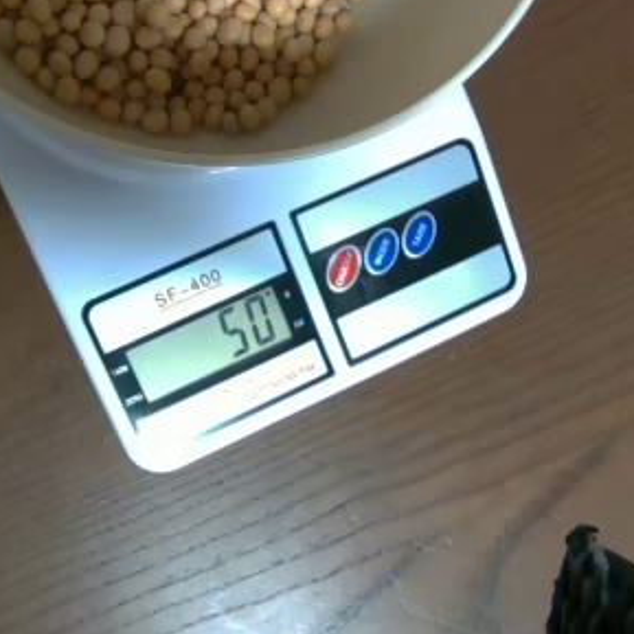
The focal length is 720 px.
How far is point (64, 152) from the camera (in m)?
0.217
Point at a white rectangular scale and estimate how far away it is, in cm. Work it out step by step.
Position in the image: (251, 281)
Opposite edges: (49, 285), (464, 94)
Apparent size = √((464 - 49)² + (285 - 94)²) = 457 px
Real size ≈ 15.0 cm
Depth = focal length × real size / apparent size = 720 × 15.0 / 457 = 23.6 cm
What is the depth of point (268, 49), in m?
0.205
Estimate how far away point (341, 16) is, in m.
0.208
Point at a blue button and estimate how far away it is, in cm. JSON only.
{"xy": [422, 231], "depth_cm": 24.0}
